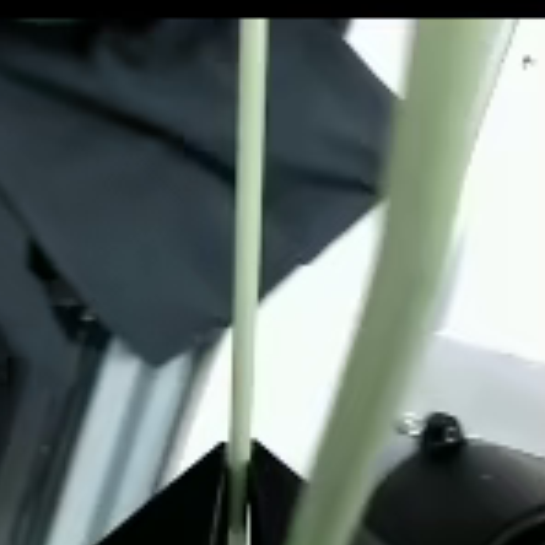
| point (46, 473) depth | 13 inches |
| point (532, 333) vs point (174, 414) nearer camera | Point (174, 414) |
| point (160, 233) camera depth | 13 inches |
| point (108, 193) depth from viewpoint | 12 inches |
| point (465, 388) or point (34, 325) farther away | Point (465, 388) |
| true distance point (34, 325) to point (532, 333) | 9 inches |
